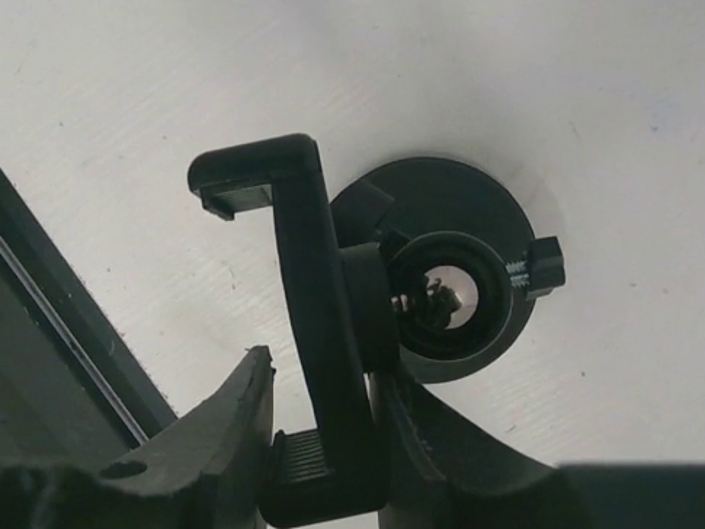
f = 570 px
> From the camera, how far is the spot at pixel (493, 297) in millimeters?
162
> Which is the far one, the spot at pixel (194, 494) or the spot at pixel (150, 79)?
spot at pixel (150, 79)
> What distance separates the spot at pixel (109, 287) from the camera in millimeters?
315
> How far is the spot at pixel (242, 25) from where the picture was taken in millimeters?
282
